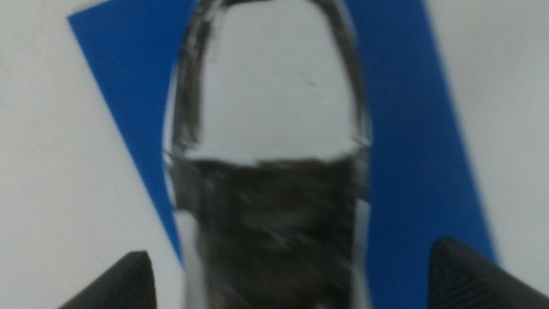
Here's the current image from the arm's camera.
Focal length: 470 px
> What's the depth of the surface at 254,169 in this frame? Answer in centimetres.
Looks like 9.6 centimetres.
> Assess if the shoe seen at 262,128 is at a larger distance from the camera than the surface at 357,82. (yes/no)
no
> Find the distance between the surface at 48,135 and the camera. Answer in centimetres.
It's roughly 12.8 centimetres from the lens.
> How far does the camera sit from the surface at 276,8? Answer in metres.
The surface at 276,8 sits about 0.099 metres away.
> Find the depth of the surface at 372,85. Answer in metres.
Close to 0.133 metres.
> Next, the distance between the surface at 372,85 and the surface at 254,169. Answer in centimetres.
roughly 5.4 centimetres
